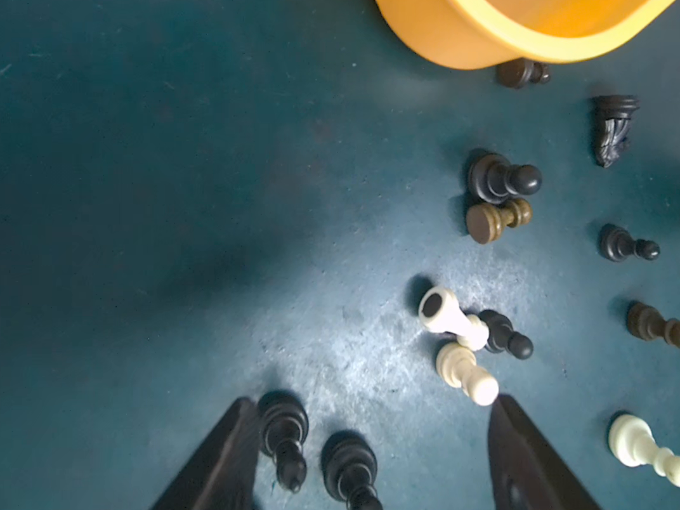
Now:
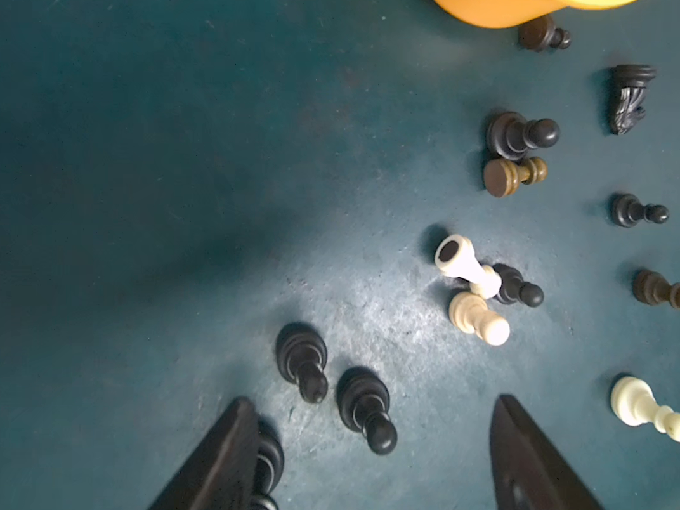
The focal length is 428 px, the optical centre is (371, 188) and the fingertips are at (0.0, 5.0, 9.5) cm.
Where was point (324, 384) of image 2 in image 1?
[303, 467]
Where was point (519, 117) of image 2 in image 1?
[501, 160]
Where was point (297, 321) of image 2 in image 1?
[276, 389]
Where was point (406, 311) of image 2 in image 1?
[391, 368]
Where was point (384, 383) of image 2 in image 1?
[371, 447]
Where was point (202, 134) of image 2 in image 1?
[164, 201]
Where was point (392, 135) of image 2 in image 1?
[369, 186]
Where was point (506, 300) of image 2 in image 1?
[495, 349]
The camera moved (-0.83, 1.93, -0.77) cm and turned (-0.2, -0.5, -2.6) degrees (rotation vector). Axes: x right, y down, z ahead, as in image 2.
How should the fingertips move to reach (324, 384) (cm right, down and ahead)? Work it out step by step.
Same point in image 1: (303, 467)
Lens distortion: small
With the camera's turn undone = (303, 467) rotated by (0.2, 0.5, 2.6) degrees = (294, 461)
Parallax in y = 461 - 384 = 77 px
Pixels from centre = 461 - 188 = 273 px
Depth = (focal length · move down - pixels from centre · move ahead) / parallax = (428 · 1.93 - 273 · (-0.77)) / 77 = (826.04 - (-210.21)) / 77 = 1036.25 / 77 = 13.5 cm
Right of the camera ≈ -1.5 cm
Down from the camera ≈ 5.8 cm
From the fingertips = (right, down, depth) - fingertips = (-1.5, 5.8, 13.5) - (0.0, 5.0, 9.5) = (-1.5, 0.8, 4.0) cm
If I closed now, would that point be between the fingertips? no
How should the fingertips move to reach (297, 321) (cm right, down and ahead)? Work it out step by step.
Same point in image 1: (276, 389)
Lens distortion: small
With the camera's turn undone = (276, 389) rotated by (0.2, 0.5, 2.6) degrees = (271, 382)
Parallax in y = 382 - 321 = 61 px
Pixels from centre = 382 - 188 = 194 px
Depth = (focal length · move down - pixels from centre · move ahead) / parallax = (428 · 1.93 - 194 · (-0.77)) / 61 = (826.04 - (-149.38)) / 61 = 975.42 / 61 = 16.0 cm
Right of the camera ≈ -2.8 cm
Down from the camera ≈ 4.6 cm
From the fingertips = (right, down, depth) - fingertips = (-2.8, 4.6, 16.0) - (0.0, 5.0, 9.5) = (-2.8, -0.4, 6.5) cm
If I closed now, would that point be between the fingertips? no
